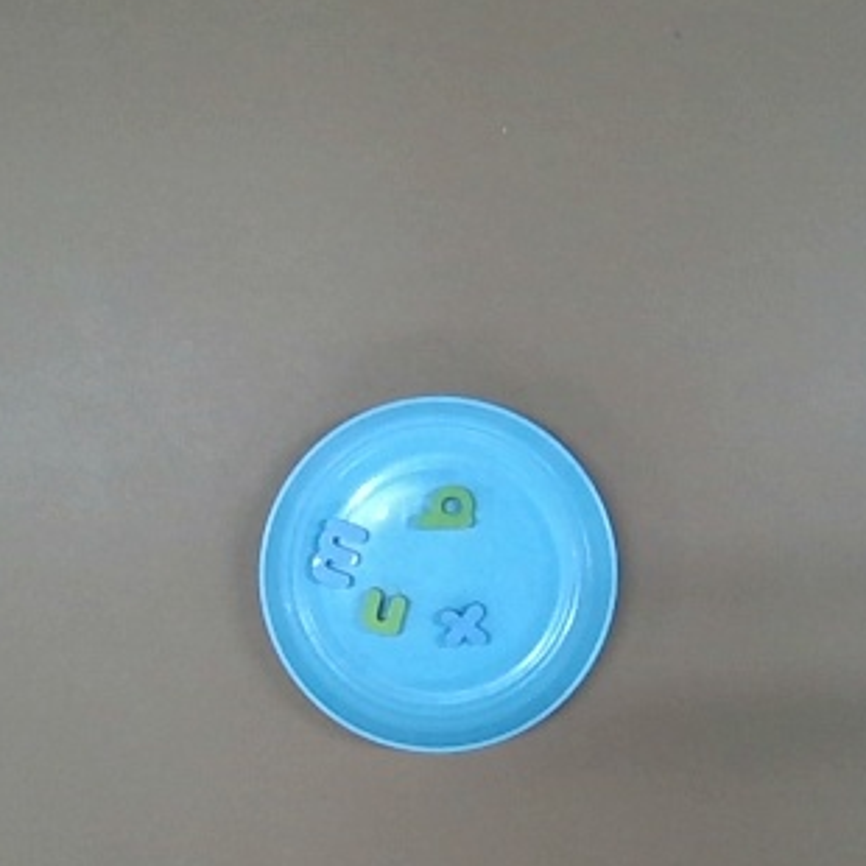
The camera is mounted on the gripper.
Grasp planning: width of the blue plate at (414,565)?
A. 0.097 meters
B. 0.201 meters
B
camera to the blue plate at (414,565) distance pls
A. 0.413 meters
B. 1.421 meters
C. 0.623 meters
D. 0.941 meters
C
